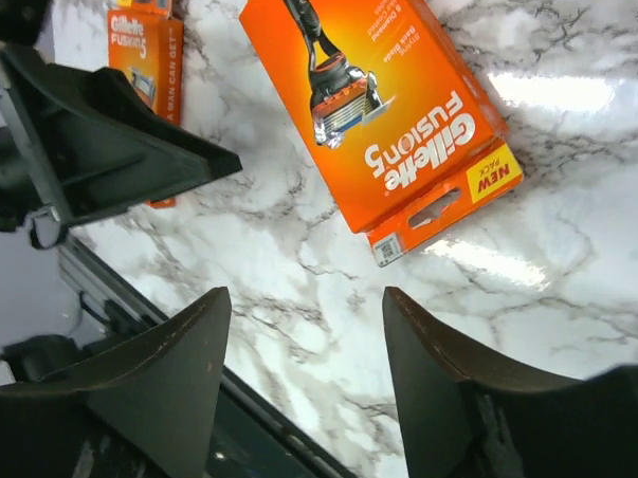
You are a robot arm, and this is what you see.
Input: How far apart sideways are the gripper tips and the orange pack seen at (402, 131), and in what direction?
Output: 2.0 inches to the right
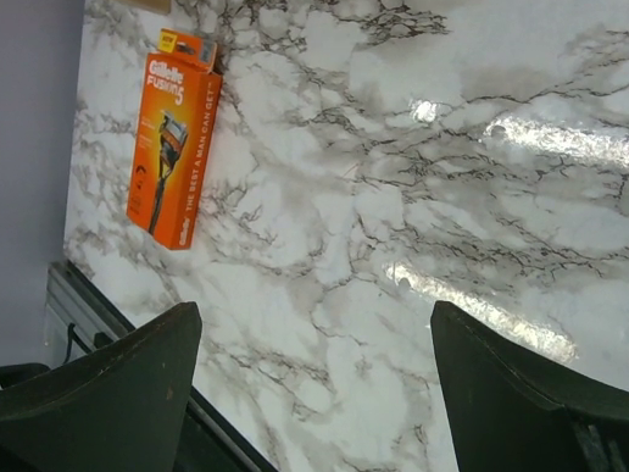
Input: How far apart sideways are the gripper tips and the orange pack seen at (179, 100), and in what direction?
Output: 5.4 inches to the left
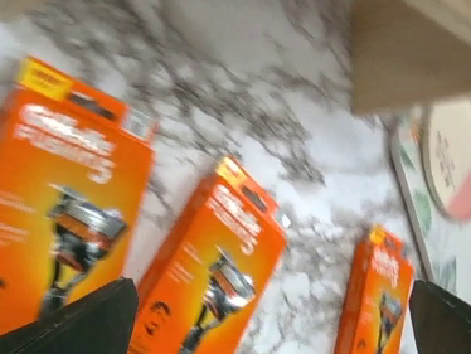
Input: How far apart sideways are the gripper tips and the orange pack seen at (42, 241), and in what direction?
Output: 5.9 inches to the left
